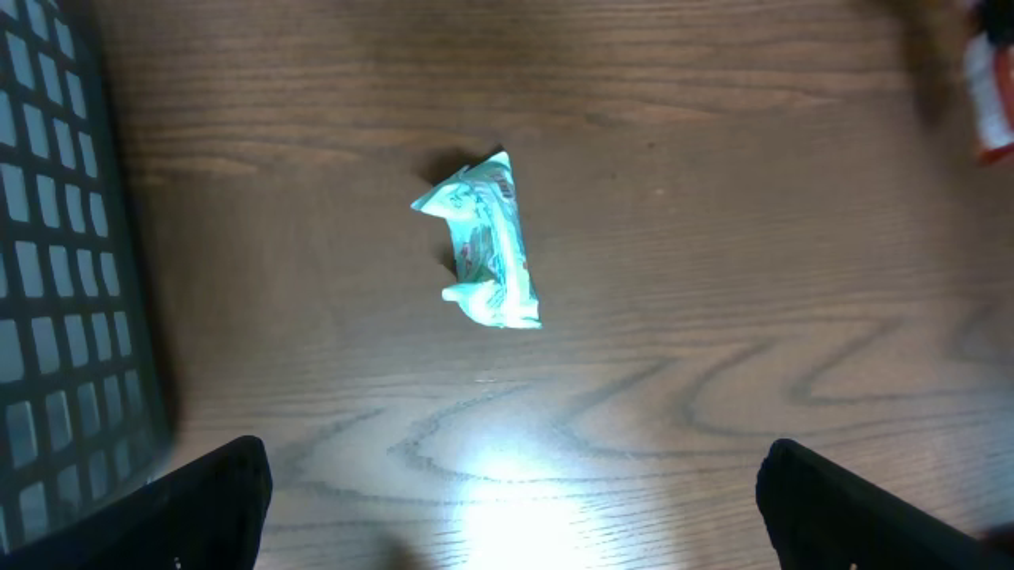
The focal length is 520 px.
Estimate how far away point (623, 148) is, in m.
0.39
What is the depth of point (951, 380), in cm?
41.5
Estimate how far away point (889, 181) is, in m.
0.41
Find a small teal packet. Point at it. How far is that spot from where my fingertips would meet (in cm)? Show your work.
Where the fingertips would meet: pixel (505, 468), depth ≈ 9.5 cm
Small teal packet: pixel (472, 200), depth ≈ 36.2 cm
Forward = object depth − fingertip depth = 36.2 − 9.5 = 26.7 cm
Right of the fingertips ≈ -2.6 cm
Down from the fingertips ≈ -9.4 cm
Total distance = √(forward² + right² + down²) = √(26.7² + (-2.6)² + (-9.4)²) = 28.4 cm
